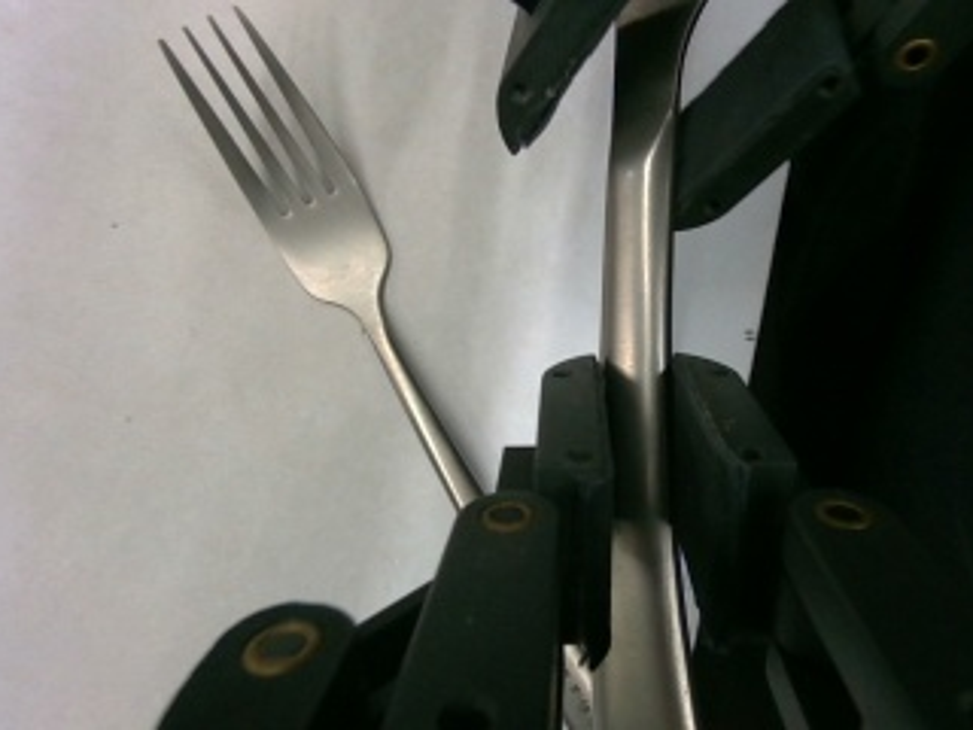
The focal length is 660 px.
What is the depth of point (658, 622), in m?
0.092
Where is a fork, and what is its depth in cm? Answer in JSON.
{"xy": [314, 208], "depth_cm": 15.4}
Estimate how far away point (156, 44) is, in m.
0.152
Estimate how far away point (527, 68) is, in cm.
9.1
